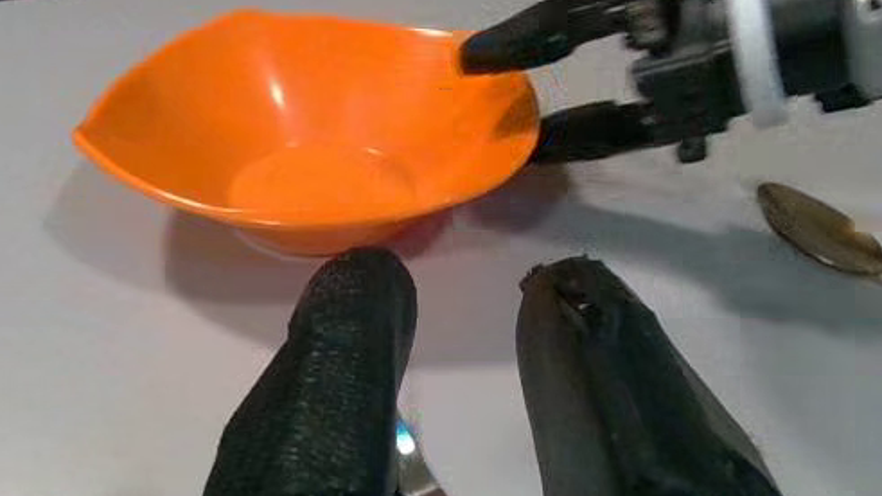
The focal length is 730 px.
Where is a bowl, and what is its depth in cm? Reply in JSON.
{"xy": [313, 133], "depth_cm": 37.0}
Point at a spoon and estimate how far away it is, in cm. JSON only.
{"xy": [820, 230], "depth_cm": 33.3}
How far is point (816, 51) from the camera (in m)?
0.240
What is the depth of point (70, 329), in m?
0.267
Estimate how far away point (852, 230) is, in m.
0.335
